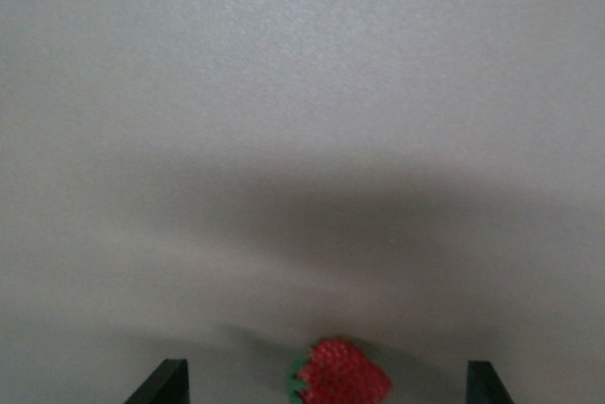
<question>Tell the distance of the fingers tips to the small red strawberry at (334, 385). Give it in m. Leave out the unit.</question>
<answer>0.010</answer>
